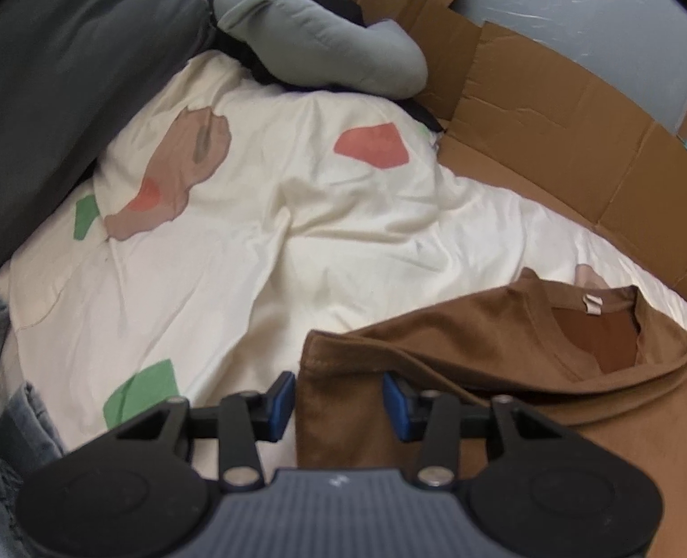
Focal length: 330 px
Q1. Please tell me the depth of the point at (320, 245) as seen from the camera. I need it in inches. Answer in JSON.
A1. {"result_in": 9.2}

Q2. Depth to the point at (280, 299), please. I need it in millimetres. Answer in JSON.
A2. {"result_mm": 201}

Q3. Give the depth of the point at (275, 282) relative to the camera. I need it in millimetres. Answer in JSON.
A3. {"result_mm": 203}

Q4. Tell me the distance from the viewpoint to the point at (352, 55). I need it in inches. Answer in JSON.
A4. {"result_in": 10.8}

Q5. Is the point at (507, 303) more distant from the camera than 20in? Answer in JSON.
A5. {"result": false}

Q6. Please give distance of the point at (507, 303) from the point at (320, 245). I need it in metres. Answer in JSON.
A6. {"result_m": 0.147}

